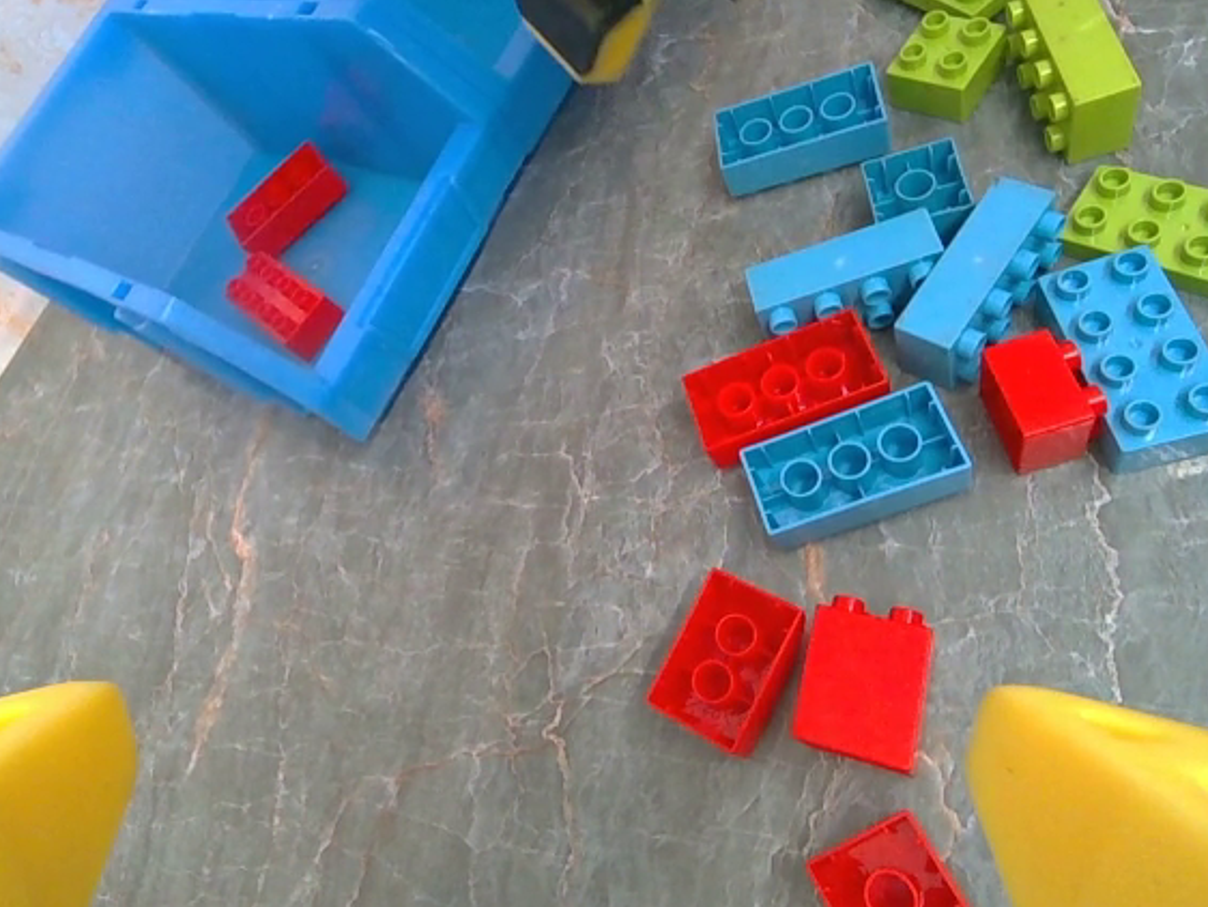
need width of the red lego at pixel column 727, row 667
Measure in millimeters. Best guess: 34 mm.
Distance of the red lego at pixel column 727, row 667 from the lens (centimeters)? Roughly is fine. Roughly 26 cm from the viewpoint.
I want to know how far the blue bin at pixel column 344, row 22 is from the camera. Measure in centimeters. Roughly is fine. Looks like 34 cm.
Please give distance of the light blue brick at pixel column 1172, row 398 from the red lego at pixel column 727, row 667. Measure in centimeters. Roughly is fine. Best guess: 15 cm.
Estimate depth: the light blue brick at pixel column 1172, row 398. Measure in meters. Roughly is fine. It's 0.24 m away.
